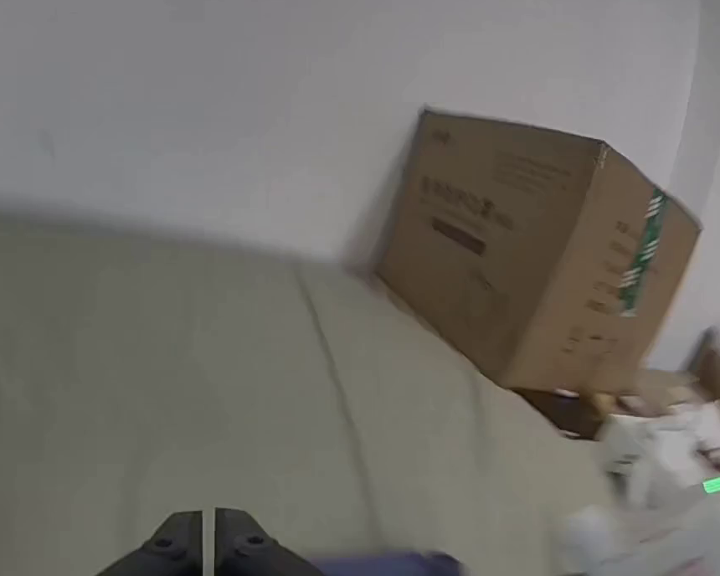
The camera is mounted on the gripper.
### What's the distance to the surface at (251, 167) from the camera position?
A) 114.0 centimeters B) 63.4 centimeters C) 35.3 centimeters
A)

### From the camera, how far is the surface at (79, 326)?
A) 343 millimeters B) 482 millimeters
B)

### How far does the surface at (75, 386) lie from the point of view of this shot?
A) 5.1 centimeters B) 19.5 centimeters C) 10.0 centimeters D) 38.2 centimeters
D)

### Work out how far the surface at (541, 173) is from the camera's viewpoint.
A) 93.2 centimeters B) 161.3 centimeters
A)

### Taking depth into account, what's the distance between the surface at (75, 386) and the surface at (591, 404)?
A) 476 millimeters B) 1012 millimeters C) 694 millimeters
B)

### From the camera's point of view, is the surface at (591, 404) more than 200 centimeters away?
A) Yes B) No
B)

